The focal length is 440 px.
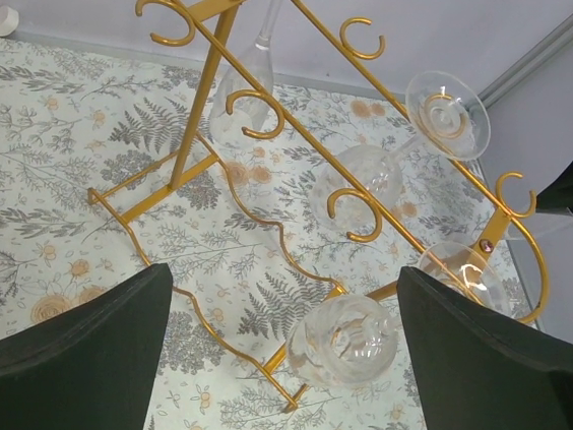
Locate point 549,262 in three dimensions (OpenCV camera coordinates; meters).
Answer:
(0.485, 0.088, 0.792)

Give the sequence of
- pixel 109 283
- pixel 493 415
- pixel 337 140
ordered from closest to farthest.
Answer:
pixel 493 415
pixel 109 283
pixel 337 140

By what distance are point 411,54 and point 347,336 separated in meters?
0.62

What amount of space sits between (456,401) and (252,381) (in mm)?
447

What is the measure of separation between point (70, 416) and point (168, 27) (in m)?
0.65

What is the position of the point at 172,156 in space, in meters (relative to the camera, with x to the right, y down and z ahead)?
(-0.154, -0.080, 0.593)

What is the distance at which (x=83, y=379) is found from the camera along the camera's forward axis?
8.7cm

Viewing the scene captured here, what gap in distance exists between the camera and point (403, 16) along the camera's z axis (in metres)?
0.68

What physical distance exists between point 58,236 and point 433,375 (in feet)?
1.59

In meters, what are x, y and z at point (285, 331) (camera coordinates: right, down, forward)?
(-0.001, 0.148, 0.553)

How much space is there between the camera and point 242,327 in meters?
0.53

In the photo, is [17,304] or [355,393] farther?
[355,393]

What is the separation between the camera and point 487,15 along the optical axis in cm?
70.9

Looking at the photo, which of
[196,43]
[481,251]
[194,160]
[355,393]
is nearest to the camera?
[481,251]

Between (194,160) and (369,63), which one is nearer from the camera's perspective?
(194,160)

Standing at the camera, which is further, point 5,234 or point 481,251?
point 5,234

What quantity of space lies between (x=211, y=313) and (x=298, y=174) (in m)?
0.25

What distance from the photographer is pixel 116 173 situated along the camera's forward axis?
0.56 m

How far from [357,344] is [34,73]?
535 mm

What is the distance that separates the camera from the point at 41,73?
1.879ft

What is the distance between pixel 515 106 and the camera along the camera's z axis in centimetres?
86.0

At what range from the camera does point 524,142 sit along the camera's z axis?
0.84 m

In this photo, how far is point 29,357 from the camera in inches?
2.94
